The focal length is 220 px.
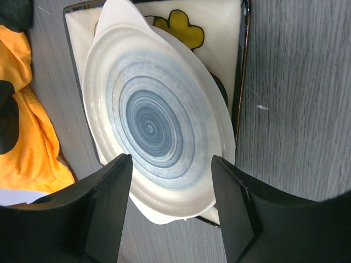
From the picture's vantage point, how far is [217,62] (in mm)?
158

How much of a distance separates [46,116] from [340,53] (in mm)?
461

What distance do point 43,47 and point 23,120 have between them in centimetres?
16.5

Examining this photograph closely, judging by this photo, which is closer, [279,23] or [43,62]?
[279,23]

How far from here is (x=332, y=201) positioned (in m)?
0.041

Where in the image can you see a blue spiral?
(150, 123)

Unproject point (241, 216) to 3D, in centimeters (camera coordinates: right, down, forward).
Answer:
(2.6, 3.4, 8.6)

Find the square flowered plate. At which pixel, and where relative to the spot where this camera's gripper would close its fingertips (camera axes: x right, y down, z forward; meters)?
(219, 32), offset (0.033, -0.087, -0.001)

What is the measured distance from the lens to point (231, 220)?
0.100 meters

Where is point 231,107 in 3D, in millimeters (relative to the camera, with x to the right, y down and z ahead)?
(41, -19, 160)

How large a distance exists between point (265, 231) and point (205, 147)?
114 millimetres

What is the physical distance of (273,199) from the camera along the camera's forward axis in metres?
0.072

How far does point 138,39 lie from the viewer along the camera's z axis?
0.556 ft

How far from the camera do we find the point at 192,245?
297 mm

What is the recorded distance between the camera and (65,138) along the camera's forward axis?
16.35 inches

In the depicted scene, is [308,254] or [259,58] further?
[259,58]

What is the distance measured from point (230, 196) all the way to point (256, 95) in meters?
0.094

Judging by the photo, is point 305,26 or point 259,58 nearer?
point 305,26

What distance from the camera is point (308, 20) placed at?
128mm
